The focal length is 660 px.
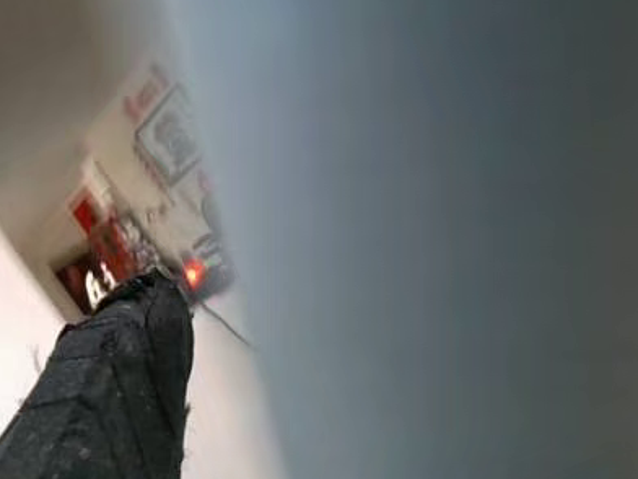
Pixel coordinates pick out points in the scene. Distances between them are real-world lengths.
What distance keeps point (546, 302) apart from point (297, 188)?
0.069 feet

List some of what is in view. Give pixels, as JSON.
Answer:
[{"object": "blurred red-and-white sign", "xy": [85, 212]}]

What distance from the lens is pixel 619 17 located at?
44 millimetres

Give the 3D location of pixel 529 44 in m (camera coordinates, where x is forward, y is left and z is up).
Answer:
(0.044, -0.014, 0.013)

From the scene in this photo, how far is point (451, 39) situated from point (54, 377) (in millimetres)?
60

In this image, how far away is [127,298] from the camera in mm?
92

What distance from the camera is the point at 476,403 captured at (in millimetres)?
55

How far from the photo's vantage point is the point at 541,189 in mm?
48

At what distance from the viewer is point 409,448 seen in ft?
0.192

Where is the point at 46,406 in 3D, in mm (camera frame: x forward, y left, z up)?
(73, 30, -18)

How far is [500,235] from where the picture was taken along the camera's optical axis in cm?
4.9

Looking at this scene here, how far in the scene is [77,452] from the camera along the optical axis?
0.068 meters

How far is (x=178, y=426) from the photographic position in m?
0.090
